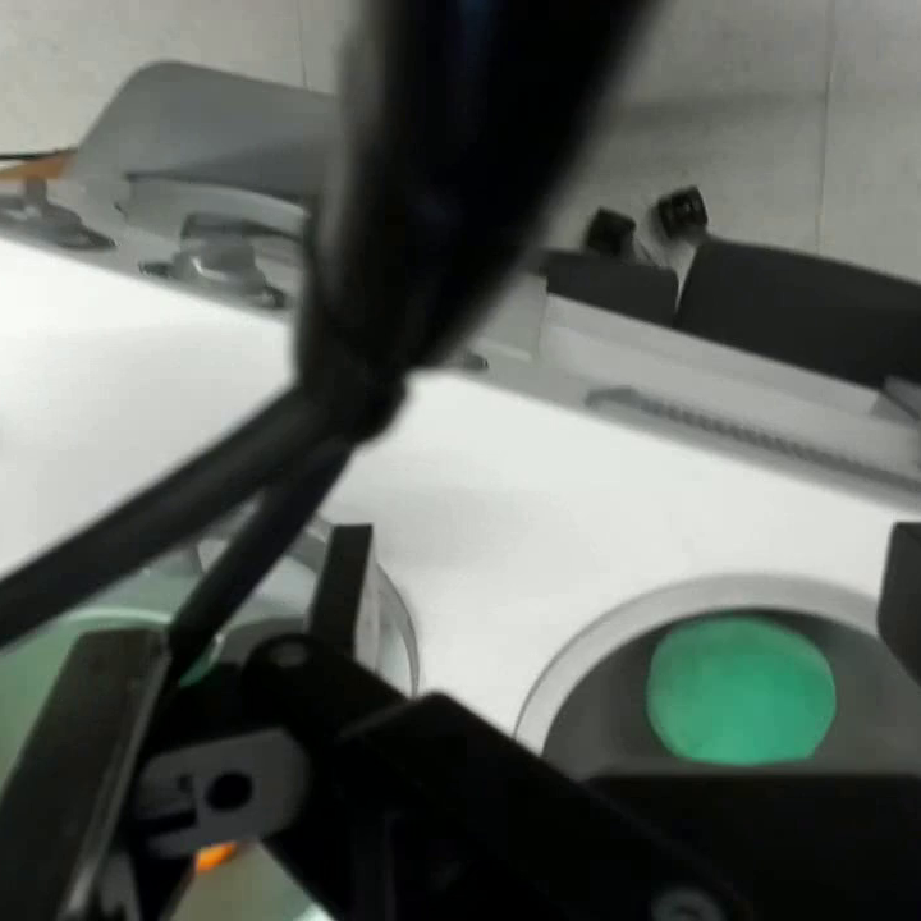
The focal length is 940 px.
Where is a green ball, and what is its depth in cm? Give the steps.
Position in the image: (742, 686)
Edge pixels: (646, 691), (834, 691)
Size in pixels = 834 - 646 = 188 px
True size ≈ 6.5 cm
Depth = focal length × true size / size in pixels = 940 × 6.5 / 188 = 32.5 cm
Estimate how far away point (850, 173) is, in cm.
109.9
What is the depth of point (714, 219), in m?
1.14
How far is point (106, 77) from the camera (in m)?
1.19
